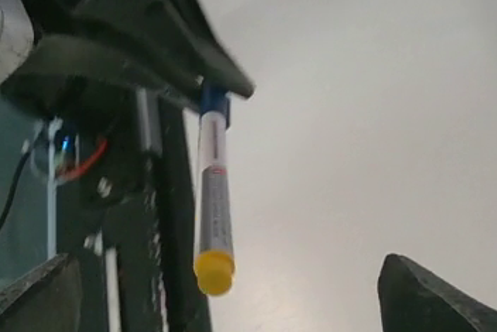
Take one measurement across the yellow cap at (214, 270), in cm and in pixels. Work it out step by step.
True size ≈ 1.2 cm
Opposite edges: (214, 250), (214, 295)
Apparent size = 295 - 250 = 45 px
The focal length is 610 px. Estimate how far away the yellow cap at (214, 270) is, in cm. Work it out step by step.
Depth = focal length · true size / apparent size = 610 · 1.2 / 45 = 16.3 cm
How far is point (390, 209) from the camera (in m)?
0.444
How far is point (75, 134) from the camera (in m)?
0.631
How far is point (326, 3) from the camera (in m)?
0.541
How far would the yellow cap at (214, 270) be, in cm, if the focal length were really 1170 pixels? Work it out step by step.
Depth = focal length · true size / apparent size = 1170 · 1.2 / 45 = 31.2 cm
